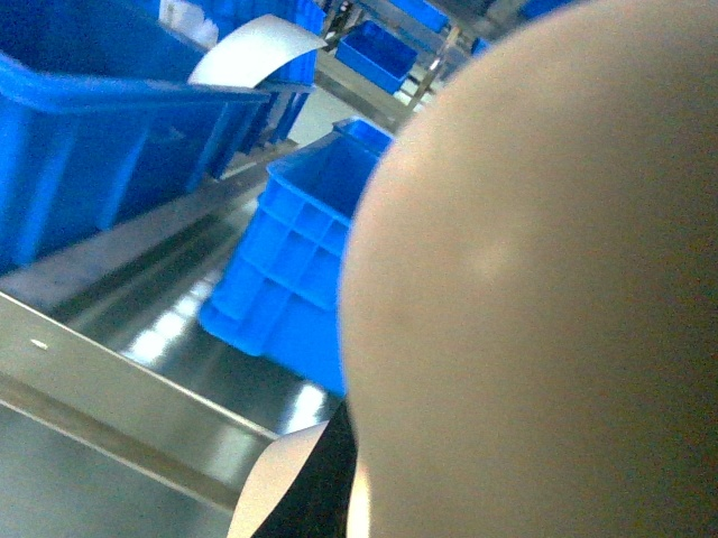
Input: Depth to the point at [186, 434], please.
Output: about 33.9 centimetres
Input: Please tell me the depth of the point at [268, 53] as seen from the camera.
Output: about 63.7 centimetres
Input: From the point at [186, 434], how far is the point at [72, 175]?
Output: about 21.2 centimetres
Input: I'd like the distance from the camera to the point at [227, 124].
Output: about 61.3 centimetres
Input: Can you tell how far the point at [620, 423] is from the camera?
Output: about 4.5 centimetres
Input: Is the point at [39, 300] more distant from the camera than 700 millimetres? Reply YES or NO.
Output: NO
